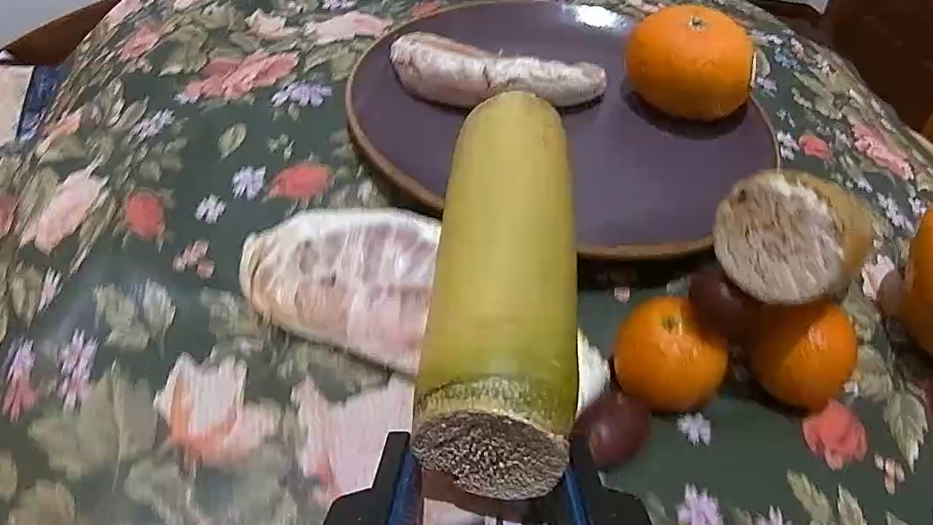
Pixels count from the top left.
<question>Dragging both straight at the camera, does the orange at column 689, row 60 reach it after the yellow cylinder fruit at column 496, row 385?</question>
<answer>yes</answer>
<question>Suppose each object is pasted where the other one was. Is the yellow cylinder fruit at column 496, row 385 now to the left or right of the orange at column 689, row 60?</question>
<answer>right</answer>
<question>Wedging a spacer between the yellow cylinder fruit at column 496, row 385 and the orange at column 689, row 60, should it be placed just right or left of the orange at column 689, row 60 in the image?</question>
<answer>left</answer>
<question>To move the dark purple plate at column 654, row 176 closer to the middle of the picture, which way would it have to go, left or right?</question>
<answer>left</answer>
<question>After flipping this image so top swaps with bottom, is the dark purple plate at column 654, row 176 on the right or left?</question>
<answer>right</answer>
